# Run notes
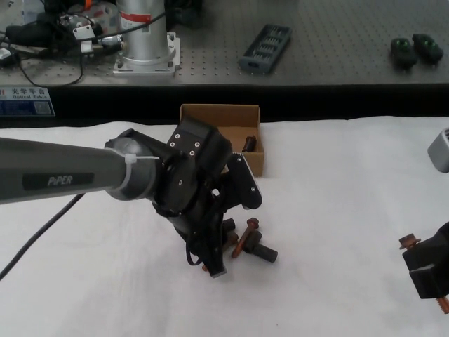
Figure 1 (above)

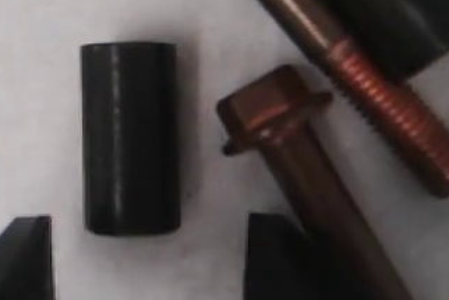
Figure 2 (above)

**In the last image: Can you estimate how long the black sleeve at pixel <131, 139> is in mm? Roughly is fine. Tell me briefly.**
33 millimeters, roughly.

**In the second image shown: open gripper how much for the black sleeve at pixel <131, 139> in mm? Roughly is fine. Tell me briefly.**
I'd say 17 millimeters.

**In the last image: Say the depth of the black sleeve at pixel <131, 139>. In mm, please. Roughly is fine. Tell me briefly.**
Approximately 116 millimeters.

